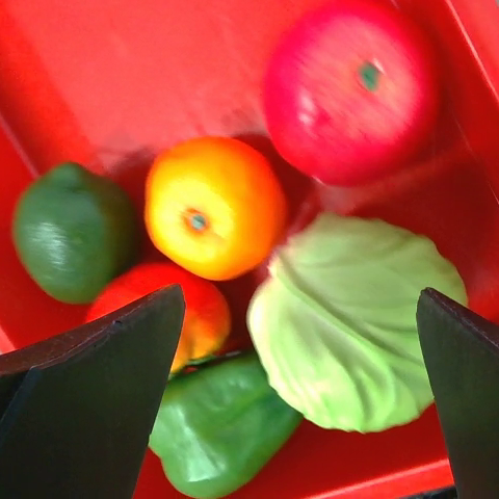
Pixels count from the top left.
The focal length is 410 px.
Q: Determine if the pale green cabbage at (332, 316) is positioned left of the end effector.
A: no
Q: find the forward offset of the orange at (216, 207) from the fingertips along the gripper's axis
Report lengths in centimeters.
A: 5.7
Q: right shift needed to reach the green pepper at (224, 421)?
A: no
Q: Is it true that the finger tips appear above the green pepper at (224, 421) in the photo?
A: yes
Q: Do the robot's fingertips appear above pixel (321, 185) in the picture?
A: no
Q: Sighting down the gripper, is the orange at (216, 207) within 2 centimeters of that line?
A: no
